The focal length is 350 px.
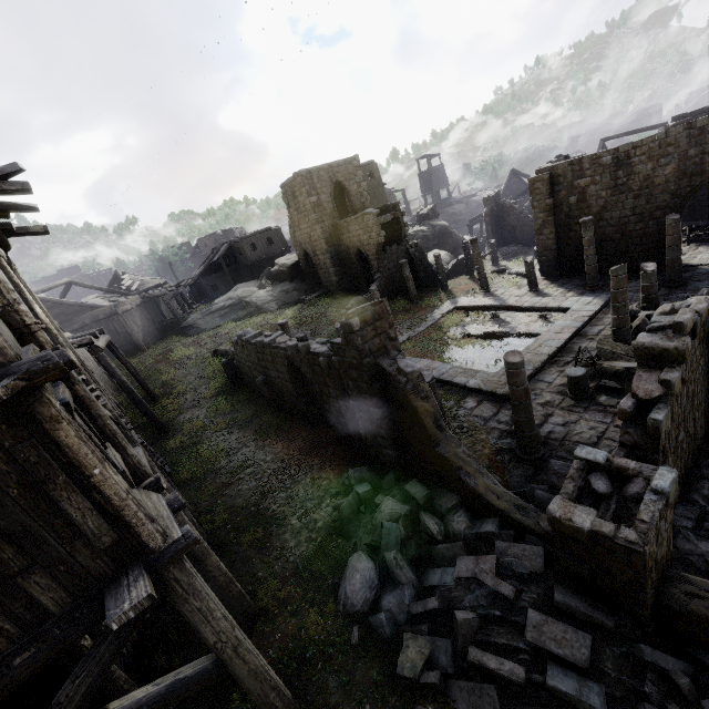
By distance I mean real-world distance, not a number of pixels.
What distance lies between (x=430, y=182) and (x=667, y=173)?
163 feet

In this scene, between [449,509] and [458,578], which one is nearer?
[458,578]

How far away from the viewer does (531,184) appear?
22125 millimetres

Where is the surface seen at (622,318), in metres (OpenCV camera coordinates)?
(9.91, -1.33, 13.12)

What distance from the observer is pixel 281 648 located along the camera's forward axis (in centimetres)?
719

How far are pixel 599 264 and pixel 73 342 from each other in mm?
28733

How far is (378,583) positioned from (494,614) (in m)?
2.41

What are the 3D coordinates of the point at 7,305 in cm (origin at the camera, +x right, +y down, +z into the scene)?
(-510, -72, 520)

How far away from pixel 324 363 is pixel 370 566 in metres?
5.55

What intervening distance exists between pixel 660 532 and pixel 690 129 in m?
20.3

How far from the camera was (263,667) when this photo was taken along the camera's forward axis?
222 inches

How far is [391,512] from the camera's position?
29.0 feet

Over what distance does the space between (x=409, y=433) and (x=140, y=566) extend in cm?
626

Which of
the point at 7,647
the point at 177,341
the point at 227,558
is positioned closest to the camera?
the point at 7,647

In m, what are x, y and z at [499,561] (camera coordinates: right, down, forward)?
(2.84, 4.06, 6.96)

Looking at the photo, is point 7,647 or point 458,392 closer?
point 7,647

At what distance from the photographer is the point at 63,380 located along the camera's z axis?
223 inches

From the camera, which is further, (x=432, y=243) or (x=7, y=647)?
(x=432, y=243)

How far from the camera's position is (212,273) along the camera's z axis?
4559 cm

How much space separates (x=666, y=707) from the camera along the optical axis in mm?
5039

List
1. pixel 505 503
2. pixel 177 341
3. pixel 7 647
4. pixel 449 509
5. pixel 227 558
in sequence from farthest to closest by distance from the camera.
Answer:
1. pixel 177 341
2. pixel 227 558
3. pixel 449 509
4. pixel 505 503
5. pixel 7 647

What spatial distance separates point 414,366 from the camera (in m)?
8.66

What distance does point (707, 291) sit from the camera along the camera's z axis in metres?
14.0
